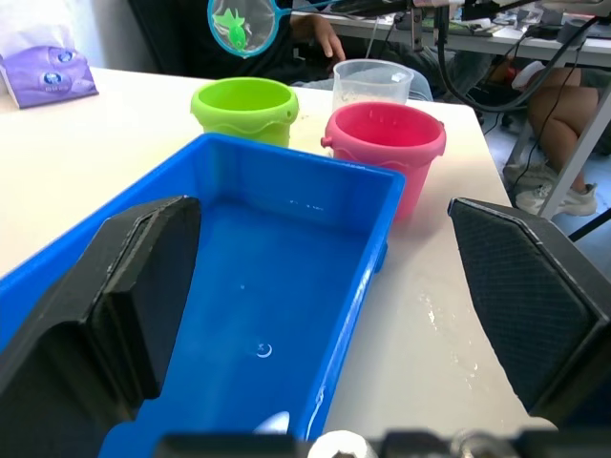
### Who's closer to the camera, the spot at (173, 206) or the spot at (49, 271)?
the spot at (173, 206)

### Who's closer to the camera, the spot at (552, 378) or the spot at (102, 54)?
the spot at (552, 378)

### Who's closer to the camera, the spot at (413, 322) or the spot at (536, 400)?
the spot at (536, 400)

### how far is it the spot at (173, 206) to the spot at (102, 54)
about 95.6 cm

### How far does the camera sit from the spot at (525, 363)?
about 6.9 cm

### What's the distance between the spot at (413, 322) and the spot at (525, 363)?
about 22.3 cm

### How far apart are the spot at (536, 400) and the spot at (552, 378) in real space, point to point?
about 0.6 cm

